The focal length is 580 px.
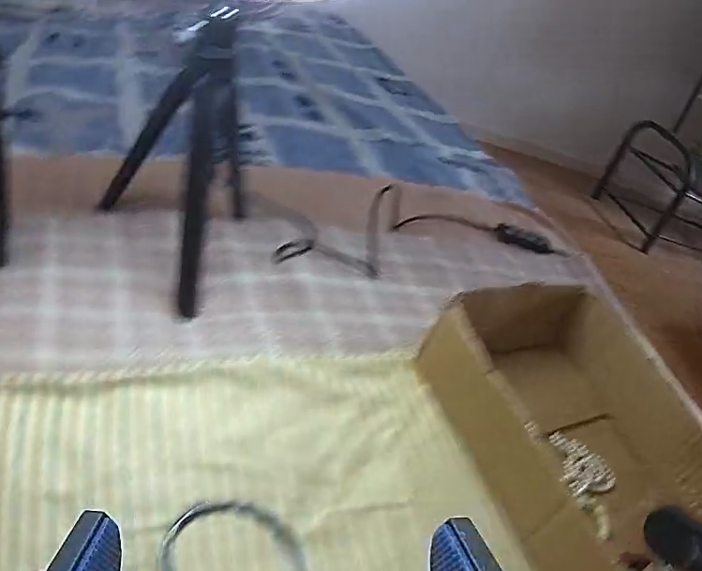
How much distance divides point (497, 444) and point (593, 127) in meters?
2.075

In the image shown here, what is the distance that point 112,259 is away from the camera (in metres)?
0.389

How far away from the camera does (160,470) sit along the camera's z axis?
0.272 m

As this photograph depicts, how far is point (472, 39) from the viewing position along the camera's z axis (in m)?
1.716

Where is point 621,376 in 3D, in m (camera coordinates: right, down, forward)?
(0.221, 0.065, 0.427)

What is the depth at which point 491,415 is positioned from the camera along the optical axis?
0.329 meters

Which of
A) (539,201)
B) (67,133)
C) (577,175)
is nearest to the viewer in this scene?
(67,133)

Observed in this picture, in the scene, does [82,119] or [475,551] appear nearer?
[475,551]

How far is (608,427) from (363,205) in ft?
1.002

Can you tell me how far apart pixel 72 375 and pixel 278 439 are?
124mm

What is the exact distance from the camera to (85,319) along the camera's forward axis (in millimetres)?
337

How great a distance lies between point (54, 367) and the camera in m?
0.298

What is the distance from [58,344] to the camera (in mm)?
312

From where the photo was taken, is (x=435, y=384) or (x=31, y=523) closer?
(x=31, y=523)

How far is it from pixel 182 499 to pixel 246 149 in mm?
444

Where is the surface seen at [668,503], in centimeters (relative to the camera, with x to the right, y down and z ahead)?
(25.3, 15.4, 37.6)

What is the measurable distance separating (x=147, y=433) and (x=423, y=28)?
1654 mm

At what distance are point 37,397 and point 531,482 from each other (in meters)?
0.280

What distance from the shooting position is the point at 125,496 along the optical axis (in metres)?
0.253

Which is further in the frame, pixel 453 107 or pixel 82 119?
pixel 453 107

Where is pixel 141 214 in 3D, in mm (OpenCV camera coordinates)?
(-165, -61, 442)

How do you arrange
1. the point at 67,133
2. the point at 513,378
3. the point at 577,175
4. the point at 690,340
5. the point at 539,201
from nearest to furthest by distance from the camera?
the point at 513,378 < the point at 67,133 < the point at 690,340 < the point at 539,201 < the point at 577,175

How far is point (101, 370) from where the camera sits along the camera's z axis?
308 mm
